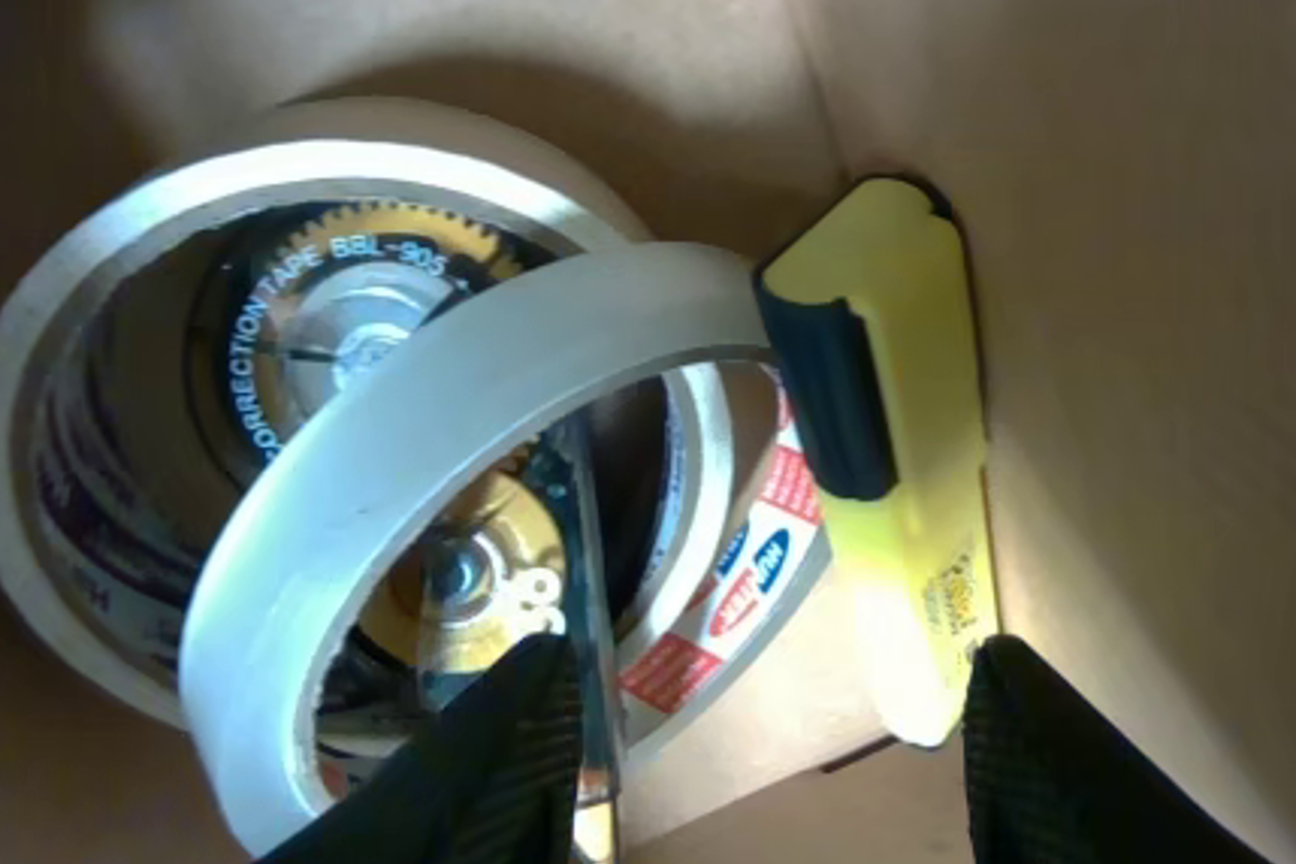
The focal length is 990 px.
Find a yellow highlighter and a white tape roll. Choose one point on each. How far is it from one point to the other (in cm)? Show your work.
Yellow highlighter: pixel (862, 288), depth ≈ 10.4 cm
White tape roll: pixel (648, 303), depth ≈ 10.2 cm
Difference in the image plane ≈ 2.2 cm
Depth difference = 10.4 − 10.2 = 0.2 cm
Distance = √(difference in the image plane² + depth difference²) = √(2.2² + 0.2²) = 2.2 cm
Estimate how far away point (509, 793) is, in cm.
7.3
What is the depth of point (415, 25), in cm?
12.5
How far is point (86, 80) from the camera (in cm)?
11.9
